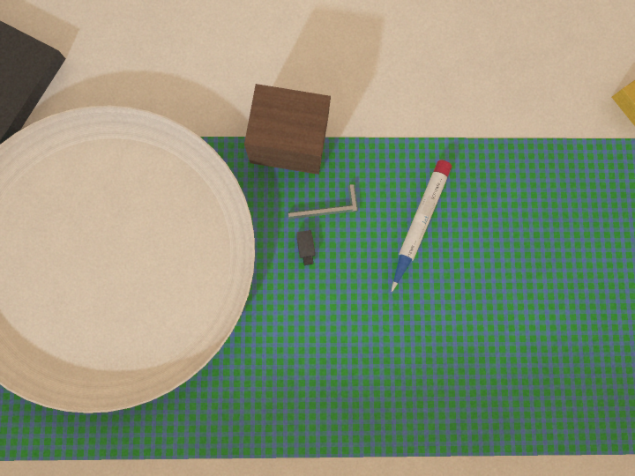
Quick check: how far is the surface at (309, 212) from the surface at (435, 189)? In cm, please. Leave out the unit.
10.9
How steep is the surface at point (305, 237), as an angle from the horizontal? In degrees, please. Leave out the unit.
2
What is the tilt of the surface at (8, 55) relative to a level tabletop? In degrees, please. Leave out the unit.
0
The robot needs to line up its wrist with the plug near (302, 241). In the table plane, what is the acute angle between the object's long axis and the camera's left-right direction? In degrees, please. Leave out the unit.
81
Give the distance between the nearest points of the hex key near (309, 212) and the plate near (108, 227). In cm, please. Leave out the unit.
3.3
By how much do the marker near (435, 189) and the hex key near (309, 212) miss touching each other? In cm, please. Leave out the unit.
4.6
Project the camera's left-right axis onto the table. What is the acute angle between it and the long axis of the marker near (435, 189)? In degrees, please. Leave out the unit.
66
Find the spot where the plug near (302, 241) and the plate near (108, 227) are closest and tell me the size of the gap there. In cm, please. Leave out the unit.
3.7
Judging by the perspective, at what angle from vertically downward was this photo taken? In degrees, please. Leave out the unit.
10
